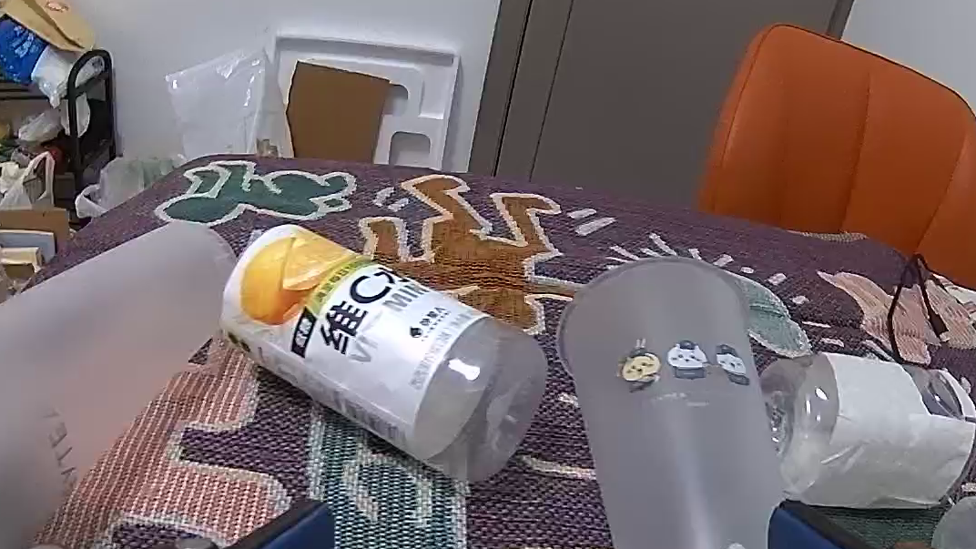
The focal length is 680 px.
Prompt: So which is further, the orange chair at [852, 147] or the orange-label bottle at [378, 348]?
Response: The orange chair is further.

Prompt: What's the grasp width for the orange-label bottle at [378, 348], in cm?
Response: The orange-label bottle at [378, 348]: about 5.8 cm.

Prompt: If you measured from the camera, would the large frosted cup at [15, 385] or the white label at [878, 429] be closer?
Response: The large frosted cup is nearer.

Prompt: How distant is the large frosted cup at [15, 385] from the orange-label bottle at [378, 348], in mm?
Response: The distance is about 129 mm.

